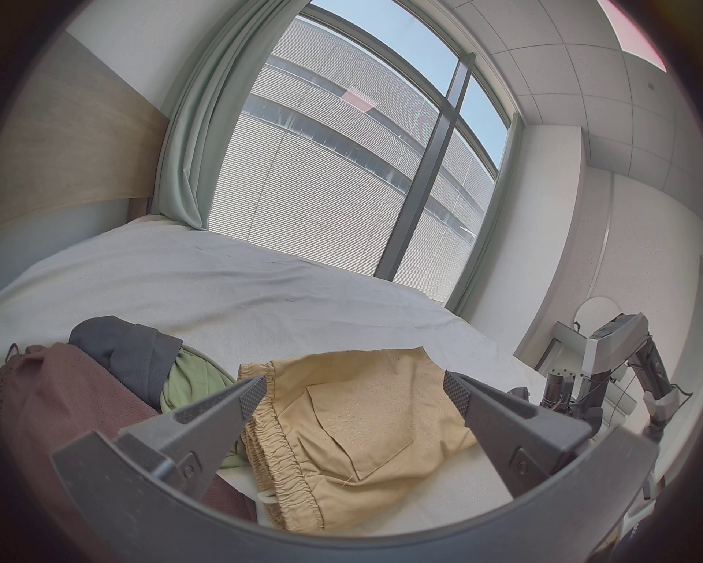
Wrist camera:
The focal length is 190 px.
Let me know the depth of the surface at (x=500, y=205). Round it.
Around 63 inches
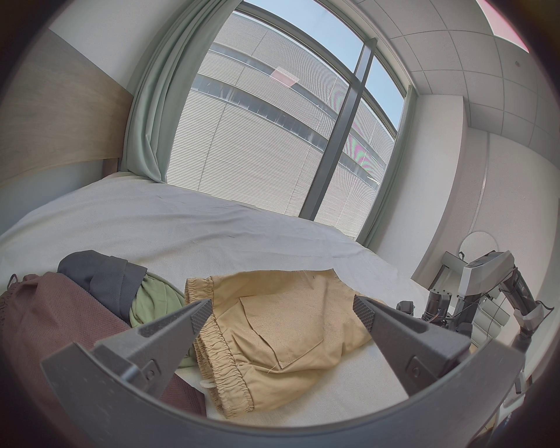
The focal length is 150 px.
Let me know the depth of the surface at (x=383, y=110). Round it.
Around 54 inches
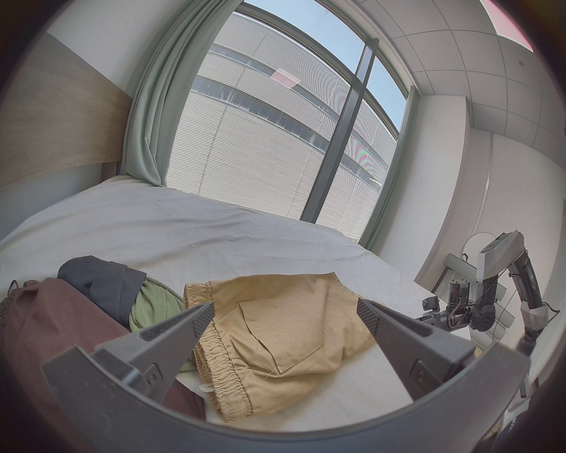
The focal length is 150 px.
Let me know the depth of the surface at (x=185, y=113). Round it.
Around 29 inches
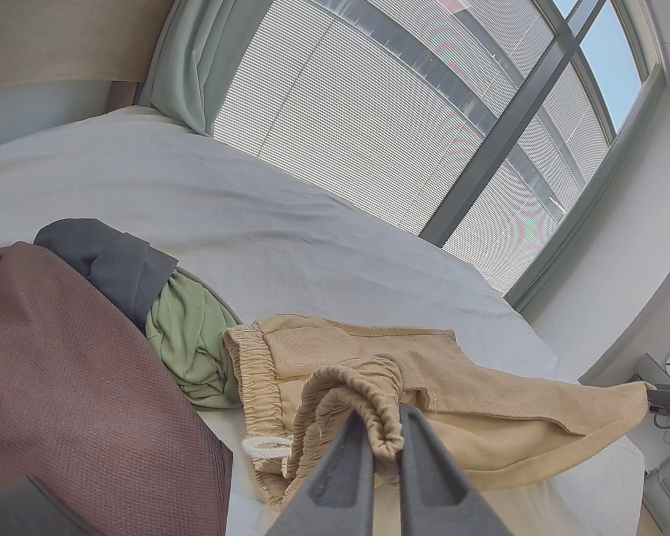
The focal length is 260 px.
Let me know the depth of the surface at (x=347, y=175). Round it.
Around 49 inches
